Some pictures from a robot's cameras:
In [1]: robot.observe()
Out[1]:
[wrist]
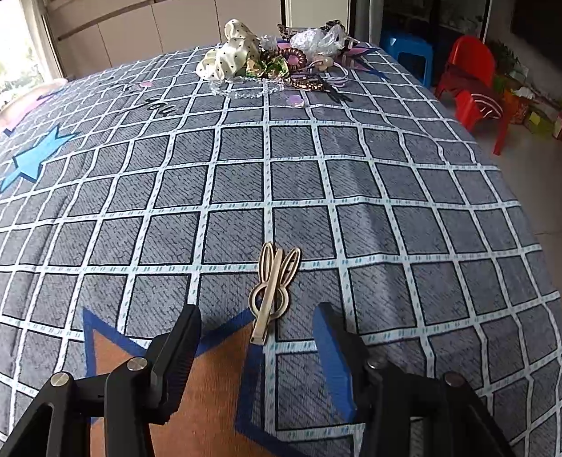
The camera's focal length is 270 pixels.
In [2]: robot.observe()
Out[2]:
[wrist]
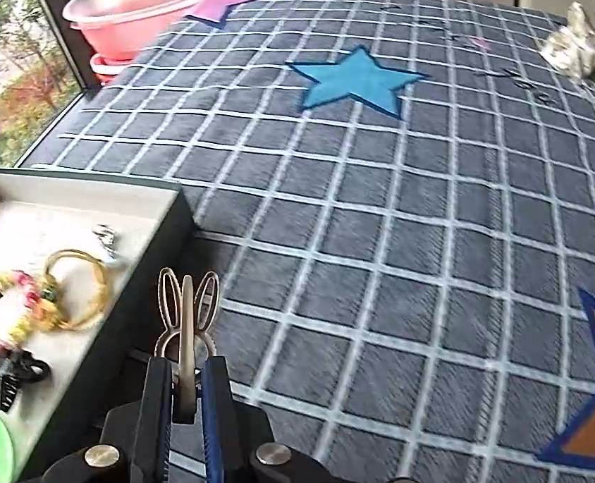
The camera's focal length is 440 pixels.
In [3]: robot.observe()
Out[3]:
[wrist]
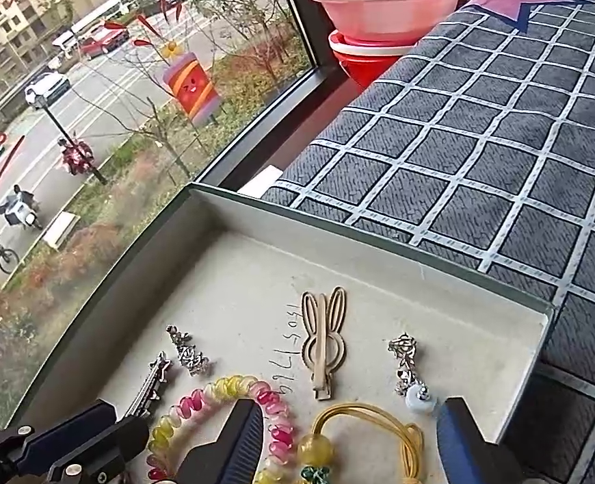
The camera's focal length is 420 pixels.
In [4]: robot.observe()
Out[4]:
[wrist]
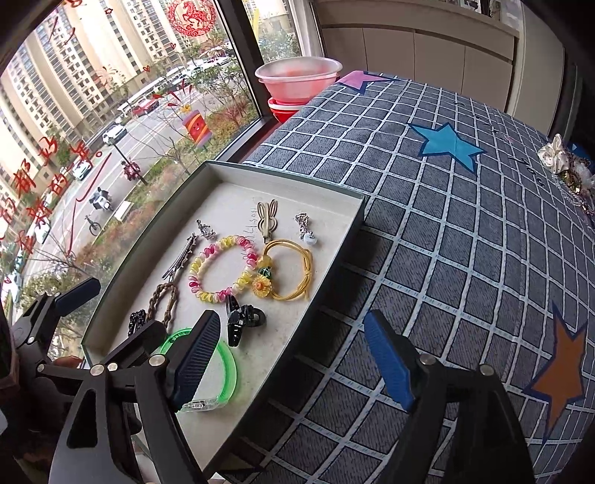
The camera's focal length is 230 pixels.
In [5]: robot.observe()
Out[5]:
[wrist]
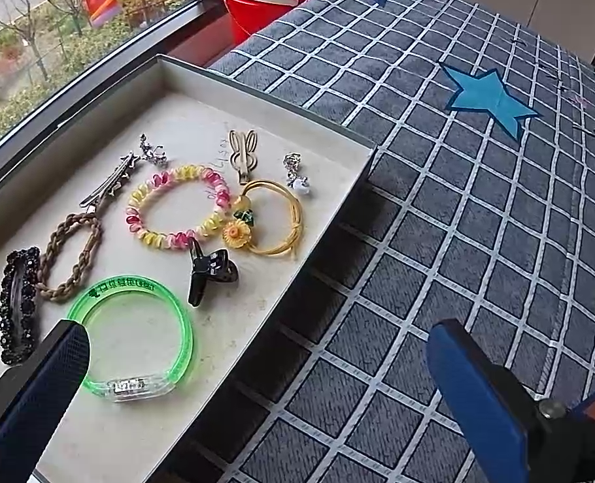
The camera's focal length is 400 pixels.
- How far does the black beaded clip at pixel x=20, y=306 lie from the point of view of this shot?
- Approximately 0.208 metres.
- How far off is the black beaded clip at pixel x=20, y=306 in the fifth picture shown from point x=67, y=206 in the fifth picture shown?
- Approximately 0.086 metres.
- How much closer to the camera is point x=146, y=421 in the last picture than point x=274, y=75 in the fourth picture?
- 0.681 metres.
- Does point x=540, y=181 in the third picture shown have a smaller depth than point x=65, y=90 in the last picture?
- Yes.
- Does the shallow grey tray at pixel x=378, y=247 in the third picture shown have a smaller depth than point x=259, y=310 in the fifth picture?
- Yes.
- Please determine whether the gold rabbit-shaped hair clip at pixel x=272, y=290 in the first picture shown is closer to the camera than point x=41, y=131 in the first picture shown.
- Yes.
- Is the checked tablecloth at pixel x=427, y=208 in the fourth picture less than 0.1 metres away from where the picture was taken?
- No.
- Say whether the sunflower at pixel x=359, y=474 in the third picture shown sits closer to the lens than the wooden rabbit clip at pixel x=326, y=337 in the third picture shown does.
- Yes.
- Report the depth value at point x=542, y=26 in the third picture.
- Approximately 0.324 metres.
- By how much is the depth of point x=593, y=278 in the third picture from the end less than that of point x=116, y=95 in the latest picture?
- 0.134 metres.
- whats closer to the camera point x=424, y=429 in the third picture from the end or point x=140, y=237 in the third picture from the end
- Point x=424, y=429 in the third picture from the end.
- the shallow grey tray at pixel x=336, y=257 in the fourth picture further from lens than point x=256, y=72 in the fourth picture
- No.
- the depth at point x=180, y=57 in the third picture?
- Approximately 0.876 metres.
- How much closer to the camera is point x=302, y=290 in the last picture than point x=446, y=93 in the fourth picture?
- 0.079 metres.
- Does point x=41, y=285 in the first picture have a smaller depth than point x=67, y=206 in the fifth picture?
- Yes.
